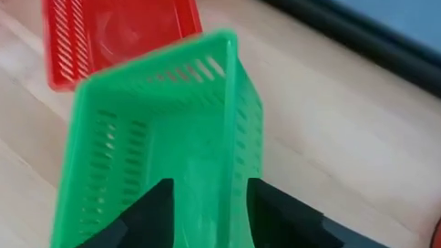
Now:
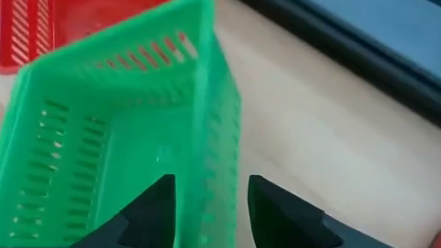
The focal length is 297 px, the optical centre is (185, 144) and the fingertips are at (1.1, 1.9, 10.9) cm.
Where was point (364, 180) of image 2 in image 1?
[378, 162]
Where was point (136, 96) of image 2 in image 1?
[172, 102]
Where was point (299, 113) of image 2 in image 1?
[314, 101]
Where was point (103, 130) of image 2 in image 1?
[145, 132]
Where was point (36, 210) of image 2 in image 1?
[98, 201]
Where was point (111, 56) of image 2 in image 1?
[152, 74]
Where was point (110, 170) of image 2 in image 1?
[153, 166]
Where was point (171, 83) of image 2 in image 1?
[203, 94]
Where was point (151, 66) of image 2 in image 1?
[185, 81]
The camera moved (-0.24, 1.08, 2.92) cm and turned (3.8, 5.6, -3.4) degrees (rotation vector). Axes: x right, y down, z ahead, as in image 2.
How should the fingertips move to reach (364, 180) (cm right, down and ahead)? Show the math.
Match in image 1: (378, 162)
Lens distortion: small
Without the rotation = (378, 162) rotated by (-3.8, -5.6, 3.4) degrees = (338, 190)
Shift in x = 338 − 364 = -26 px
Pixels from centre = 338 − 185 = 153 px
Depth = (focal length × move right − pixels from centre × move ahead) ÷ shift = (297 × (-0.24) − 153 × 2.92) ÷ (-26) = (-71.28 − 446.76) ÷ (-26) = -518.04 ÷ (-26) = 19.9 cm
Right of the camera = (x − centre x) × depth ÷ focal length = (364 − 185) × 19.9 ÷ 297 = 12.0 cm
Down from the camera = (y − centre y) × depth ÷ focal length = (180 − 144) × 19.9 ÷ 297 = 2.4 cm
From the fingertips = (right, down, depth) − fingertips = (12.0, 2.4, 19.9) − (1.1, 1.9, 10.9) = (10.9, 0.5, 9.0) cm
Is that point where the fingertips would close? no
